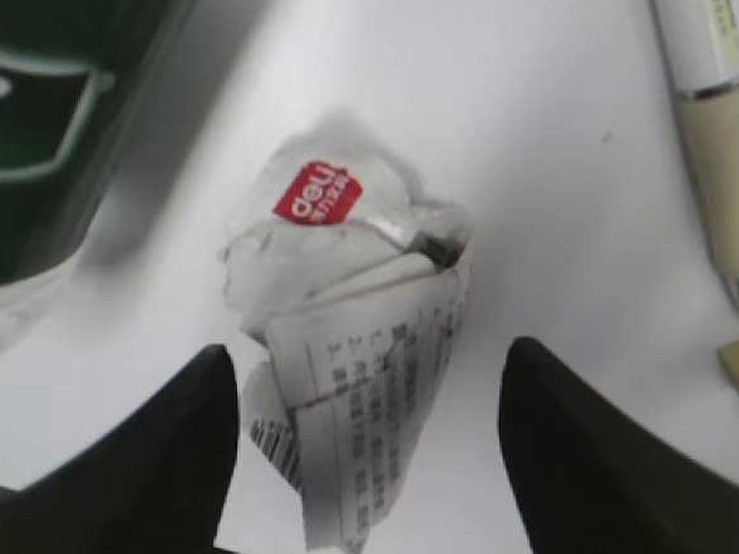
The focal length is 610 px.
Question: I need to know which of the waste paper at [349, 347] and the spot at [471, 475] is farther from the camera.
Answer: the spot at [471, 475]

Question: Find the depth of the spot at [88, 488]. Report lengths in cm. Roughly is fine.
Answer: 7 cm

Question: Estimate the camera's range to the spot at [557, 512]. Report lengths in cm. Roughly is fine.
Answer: 9 cm

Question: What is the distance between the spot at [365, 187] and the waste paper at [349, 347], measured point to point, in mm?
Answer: 31 mm

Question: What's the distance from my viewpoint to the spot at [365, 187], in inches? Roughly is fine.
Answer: 5 in

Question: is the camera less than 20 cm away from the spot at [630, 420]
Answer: yes

